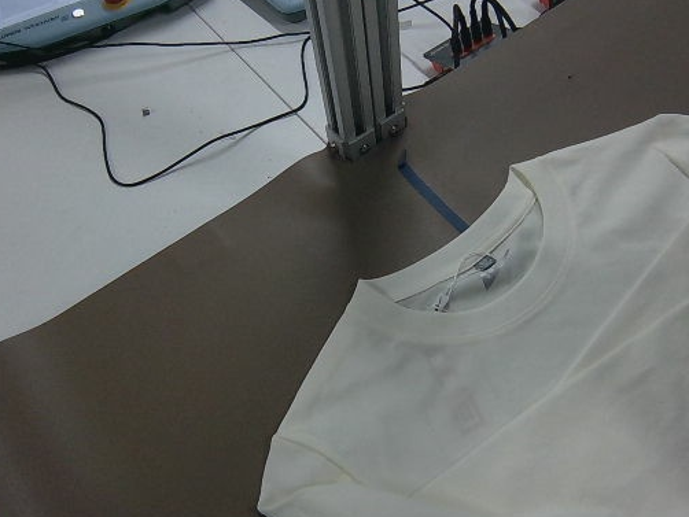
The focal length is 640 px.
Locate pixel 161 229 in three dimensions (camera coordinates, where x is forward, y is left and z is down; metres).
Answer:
(0.680, 0.191, -0.030)

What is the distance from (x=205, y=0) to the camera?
87.0cm

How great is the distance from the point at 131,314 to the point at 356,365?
0.599 ft

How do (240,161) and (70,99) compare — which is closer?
(240,161)

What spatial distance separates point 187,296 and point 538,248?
278 mm

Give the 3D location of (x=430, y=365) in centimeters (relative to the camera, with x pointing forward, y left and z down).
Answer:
(45.3, -6.1, 7.7)

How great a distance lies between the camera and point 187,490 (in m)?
0.429

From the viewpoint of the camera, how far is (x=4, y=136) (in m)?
0.779

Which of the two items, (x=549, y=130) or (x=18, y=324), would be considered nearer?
(x=549, y=130)

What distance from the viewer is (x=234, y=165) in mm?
716

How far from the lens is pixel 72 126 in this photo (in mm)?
775

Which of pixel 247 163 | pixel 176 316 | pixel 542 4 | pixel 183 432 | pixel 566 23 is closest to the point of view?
pixel 183 432

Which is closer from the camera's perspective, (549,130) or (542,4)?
(549,130)

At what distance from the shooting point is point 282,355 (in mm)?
472

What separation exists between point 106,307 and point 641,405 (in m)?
0.402

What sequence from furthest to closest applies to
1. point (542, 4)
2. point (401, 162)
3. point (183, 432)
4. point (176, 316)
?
point (542, 4) > point (401, 162) > point (176, 316) > point (183, 432)

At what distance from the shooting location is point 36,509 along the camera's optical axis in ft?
1.424

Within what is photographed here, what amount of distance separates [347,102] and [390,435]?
0.839 ft

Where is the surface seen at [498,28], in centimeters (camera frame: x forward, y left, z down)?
(69.8, -17.0, -25.3)

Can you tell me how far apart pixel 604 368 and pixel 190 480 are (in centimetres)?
29.5

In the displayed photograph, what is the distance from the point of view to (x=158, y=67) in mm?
813

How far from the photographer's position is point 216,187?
70.2cm

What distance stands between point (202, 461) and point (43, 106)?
55.3 centimetres
